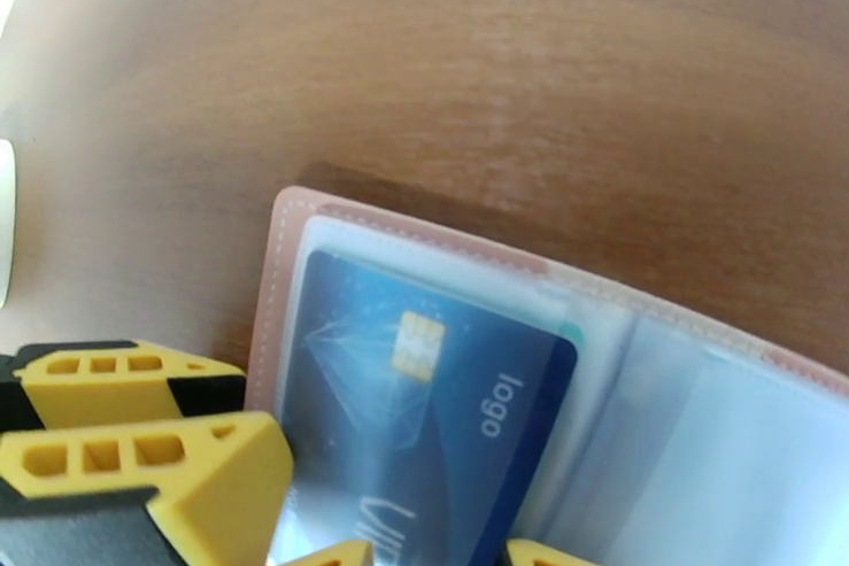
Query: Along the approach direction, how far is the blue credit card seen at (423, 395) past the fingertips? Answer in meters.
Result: 0.011 meters
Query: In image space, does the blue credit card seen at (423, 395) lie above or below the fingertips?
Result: above
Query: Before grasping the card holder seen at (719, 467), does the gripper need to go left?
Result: no
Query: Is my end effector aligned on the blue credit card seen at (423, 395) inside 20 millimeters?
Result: no
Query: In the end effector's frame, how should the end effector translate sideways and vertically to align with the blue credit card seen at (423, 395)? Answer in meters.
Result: 0.007 meters left, 0.031 meters up
